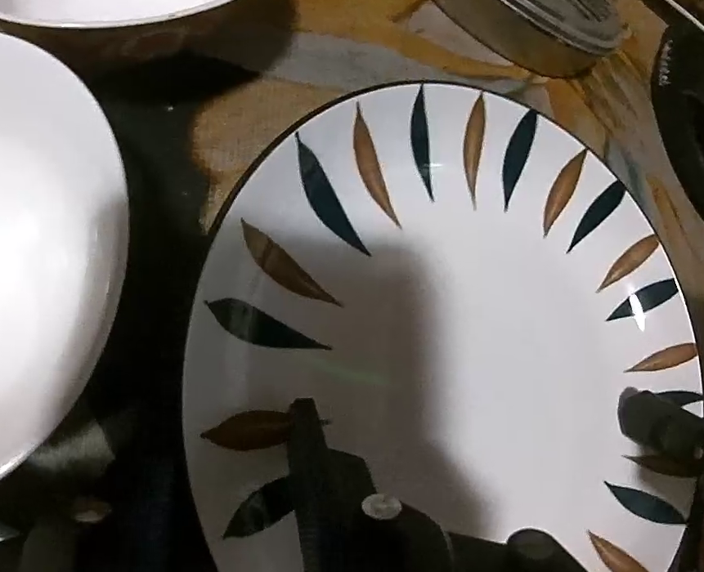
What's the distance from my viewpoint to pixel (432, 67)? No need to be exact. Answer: 20 centimeters
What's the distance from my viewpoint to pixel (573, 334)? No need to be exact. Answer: 19 centimeters
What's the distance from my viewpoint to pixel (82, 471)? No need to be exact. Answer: 11 centimeters
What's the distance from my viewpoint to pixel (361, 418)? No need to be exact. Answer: 14 centimeters
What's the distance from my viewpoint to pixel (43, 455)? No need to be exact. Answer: 11 centimeters
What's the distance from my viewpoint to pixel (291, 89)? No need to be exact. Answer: 17 centimeters
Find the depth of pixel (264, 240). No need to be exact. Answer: 13 centimeters
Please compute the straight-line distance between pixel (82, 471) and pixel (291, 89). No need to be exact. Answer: 14 centimeters
